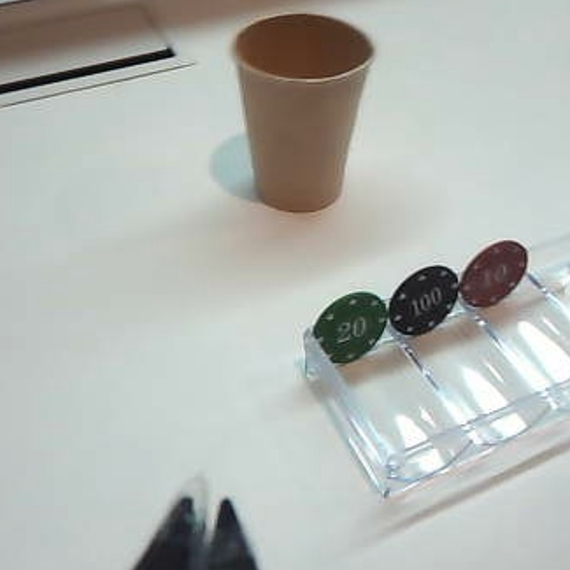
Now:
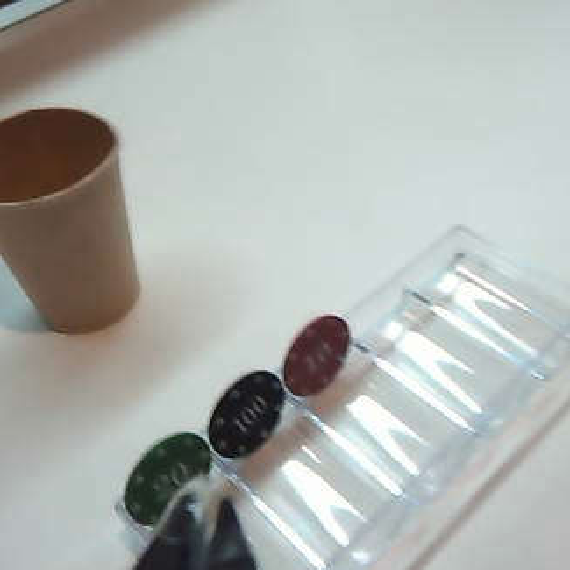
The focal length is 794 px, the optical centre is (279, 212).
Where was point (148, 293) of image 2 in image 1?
[346, 197]
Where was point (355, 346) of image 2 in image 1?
[529, 279]
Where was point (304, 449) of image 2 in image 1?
[464, 343]
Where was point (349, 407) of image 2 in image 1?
[511, 324]
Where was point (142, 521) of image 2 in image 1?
[324, 350]
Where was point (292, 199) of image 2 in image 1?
[492, 151]
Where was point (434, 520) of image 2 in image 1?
[569, 427]
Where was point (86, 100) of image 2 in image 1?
hidden
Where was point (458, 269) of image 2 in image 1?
out of view
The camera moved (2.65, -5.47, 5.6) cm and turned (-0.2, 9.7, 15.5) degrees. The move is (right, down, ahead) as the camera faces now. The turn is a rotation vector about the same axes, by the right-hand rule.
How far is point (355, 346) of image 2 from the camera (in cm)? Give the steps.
Same point in image 1: (529, 279)
Lens distortion: small
Corrected for the turn = (529, 279) rotated by (0.2, -9.7, -15.5) degrees = (397, 225)
Shift in y = 225 - 346 = -121 px
Pixels from centre = 225 - 212 = 13 px
Depth = (focal length * move down - pixels from centre * move ahead) / shift = (794 * (-5.47) - 13 * 5.6) / (-121) = (-4343.18 - 72.8) / (-121) = -4415.98 / (-121) = 36.5 cm
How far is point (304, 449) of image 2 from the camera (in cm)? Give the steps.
Same point in image 1: (464, 343)
Lens distortion: small
Corrected for the turn = (464, 343) rotated by (0.2, -9.7, -15.5) degrees = (355, 302)
Shift in y = 302 - 449 = -147 px
Pixels from centre = 302 - 212 = 90 px
Depth = (focal length * move down - pixels from centre * move ahead) / shift = (794 * (-5.47) - 90 * 5.6) / (-147) = (-4343.18 - 504) / (-147) = -4847.18 / (-147) = 33.0 cm
